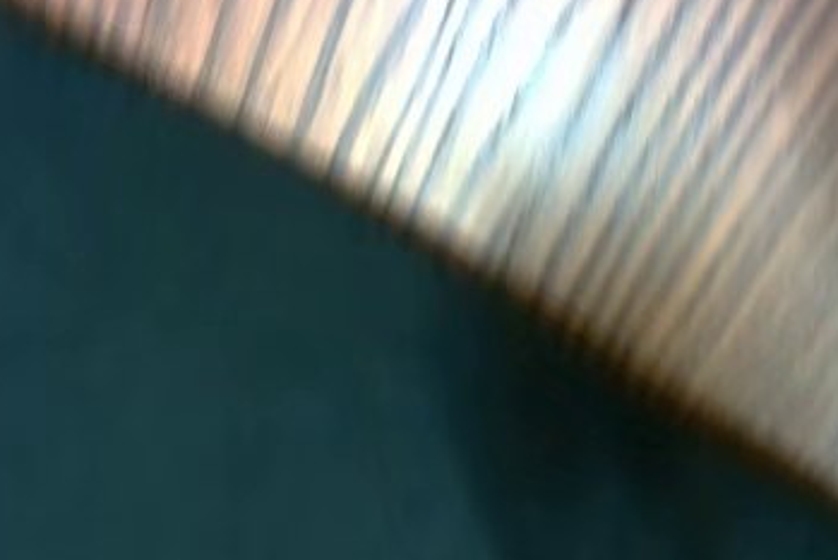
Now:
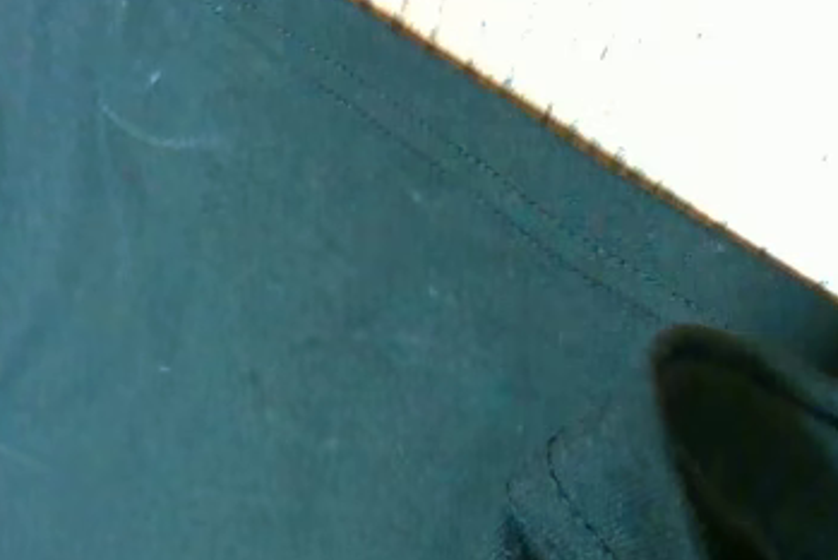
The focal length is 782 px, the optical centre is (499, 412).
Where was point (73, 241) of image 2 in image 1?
out of view
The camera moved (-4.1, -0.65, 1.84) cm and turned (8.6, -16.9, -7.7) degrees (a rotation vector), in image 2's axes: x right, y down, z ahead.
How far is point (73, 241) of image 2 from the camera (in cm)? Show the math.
Same point in image 1: out of view, so can't triangulate
Depth by eye ~ 23.4 cm
